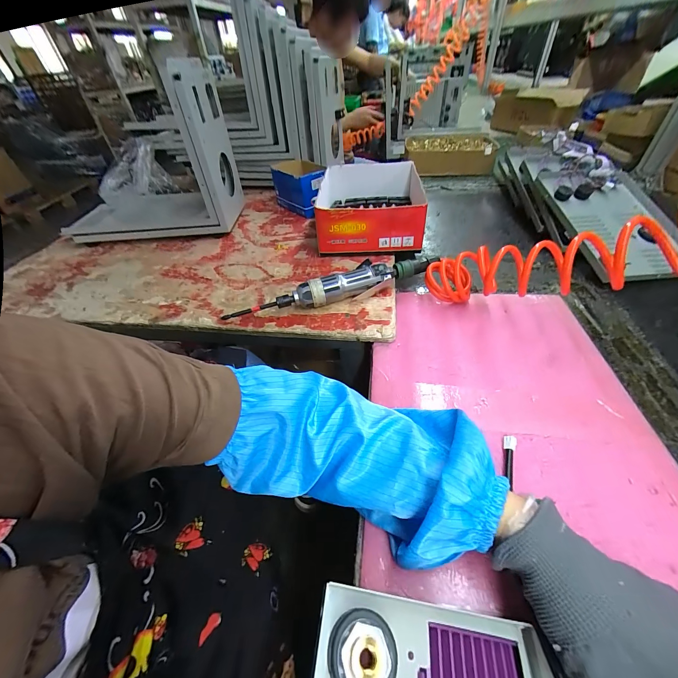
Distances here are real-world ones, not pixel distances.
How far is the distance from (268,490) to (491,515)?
17.7 cm

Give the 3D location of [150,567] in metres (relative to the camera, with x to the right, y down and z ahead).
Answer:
(-0.242, 0.292, 0.377)

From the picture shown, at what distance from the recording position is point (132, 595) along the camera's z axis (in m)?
0.35

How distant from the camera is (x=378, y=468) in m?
0.24

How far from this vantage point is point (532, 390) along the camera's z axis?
339 mm

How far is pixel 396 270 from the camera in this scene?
0.47 m

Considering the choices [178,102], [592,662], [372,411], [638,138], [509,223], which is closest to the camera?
[592,662]

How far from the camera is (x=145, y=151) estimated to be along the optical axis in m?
0.82

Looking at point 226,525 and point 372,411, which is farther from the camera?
point 226,525

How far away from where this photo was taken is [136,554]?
36.7 centimetres

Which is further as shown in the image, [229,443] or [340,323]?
[340,323]

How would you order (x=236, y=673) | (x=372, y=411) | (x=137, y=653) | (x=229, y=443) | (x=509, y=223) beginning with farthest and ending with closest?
(x=509, y=223)
(x=236, y=673)
(x=137, y=653)
(x=372, y=411)
(x=229, y=443)

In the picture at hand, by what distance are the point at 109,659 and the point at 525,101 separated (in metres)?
2.10

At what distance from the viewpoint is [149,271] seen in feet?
2.01

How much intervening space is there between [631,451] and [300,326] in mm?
391

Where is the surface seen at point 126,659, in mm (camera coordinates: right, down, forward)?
(-233, 351, 323)

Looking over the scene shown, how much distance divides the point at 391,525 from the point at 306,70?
110.4 cm

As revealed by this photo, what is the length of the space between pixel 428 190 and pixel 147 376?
883 mm

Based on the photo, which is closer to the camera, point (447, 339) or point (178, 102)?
point (447, 339)

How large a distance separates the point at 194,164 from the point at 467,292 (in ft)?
1.95

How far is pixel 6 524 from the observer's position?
0.15 meters

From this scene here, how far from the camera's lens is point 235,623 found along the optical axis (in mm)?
409

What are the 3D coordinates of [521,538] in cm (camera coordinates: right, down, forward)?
(11.7, 12.8, 18.9)
